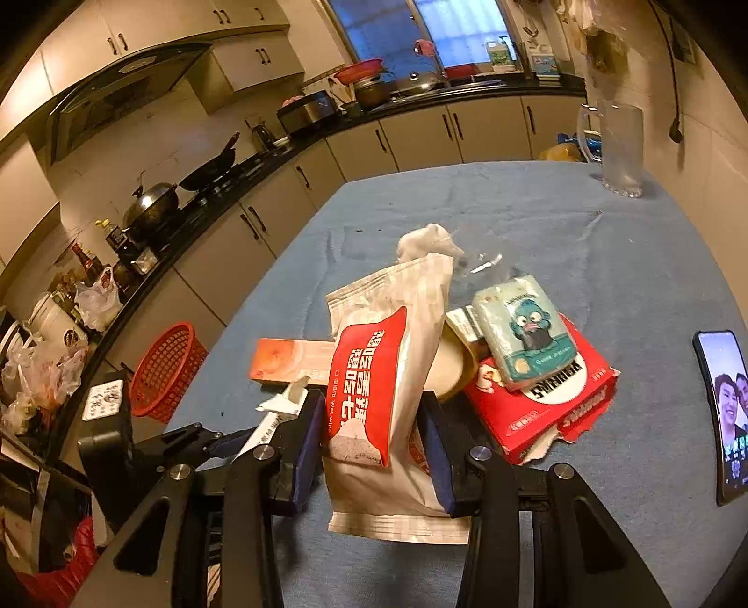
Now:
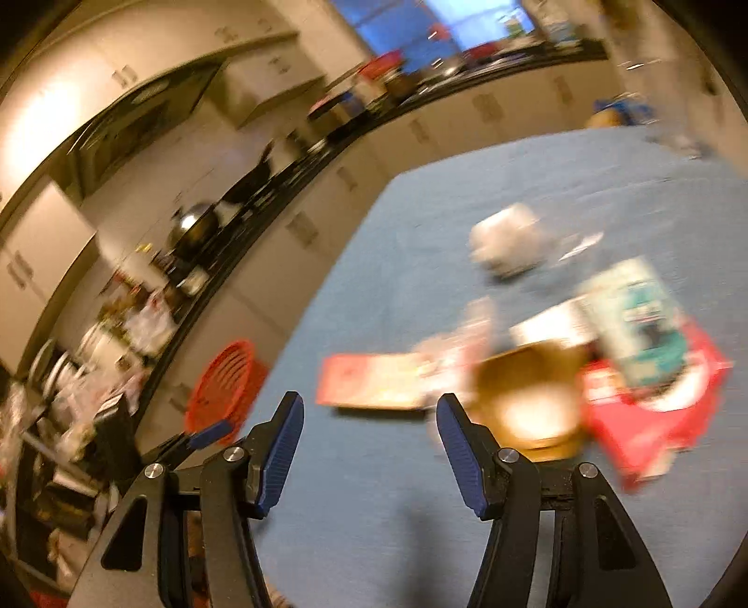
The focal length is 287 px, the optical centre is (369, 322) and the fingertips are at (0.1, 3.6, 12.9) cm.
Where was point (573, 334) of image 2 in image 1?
[466, 333]
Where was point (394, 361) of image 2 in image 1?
[317, 345]
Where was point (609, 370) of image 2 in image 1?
[491, 365]
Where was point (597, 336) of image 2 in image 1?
[482, 335]
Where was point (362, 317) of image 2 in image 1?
[294, 307]
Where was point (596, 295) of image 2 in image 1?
[486, 302]
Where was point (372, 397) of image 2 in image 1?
[295, 375]
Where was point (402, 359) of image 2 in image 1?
[324, 343]
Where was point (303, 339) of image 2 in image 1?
[240, 323]
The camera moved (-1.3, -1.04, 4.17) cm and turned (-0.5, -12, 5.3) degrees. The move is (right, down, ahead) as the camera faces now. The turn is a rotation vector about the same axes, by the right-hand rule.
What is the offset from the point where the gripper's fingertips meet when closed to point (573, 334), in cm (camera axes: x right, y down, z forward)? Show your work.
Same point in image 1: (466, 333)
Lens distortion: too large to triangulate
Depth ≈ 14.7 cm
Right of the camera ≈ 12.9 cm
Down from the camera ≈ 0.7 cm
From the fingertips = (right, down, depth) - fingertips = (12.9, 0.7, 14.7) - (0.1, 3.6, 12.9) = (12.8, -2.9, 1.8) cm
Between the fingers? no
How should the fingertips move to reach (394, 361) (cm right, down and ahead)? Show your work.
Same point in image 1: (317, 345)
Lens distortion: small
Without the rotation = (317, 345) rotated by (0.5, 12, -5.3) degrees = (380, 344)
Parallax in y = 344 - 361 = -17 px
Pixels from centre = 344 - 322 = 22 px
Depth = (focal length · move down - pixels from centre · move ahead) / parallax = (287 · (-1.04) - 22 · 4.17) / (-17) = (-298.48 - 91.74) / (-17) = -390.22 / (-17) = 23.0 cm
Right of the camera = (x - centre x) · depth / focal length = (394 - 369) · 23.0 / 287 = 2.0 cm
Down from the camera = (y - centre y) · depth / focal length = (361 - 322) · 23.0 / 287 = 3.1 cm
From the fingertips = (right, down, depth) - fingertips = (2.0, 3.1, 23.0) - (0.1, 3.6, 12.9) = (1.9, -0.5, 10.1) cm
Between the fingers? no
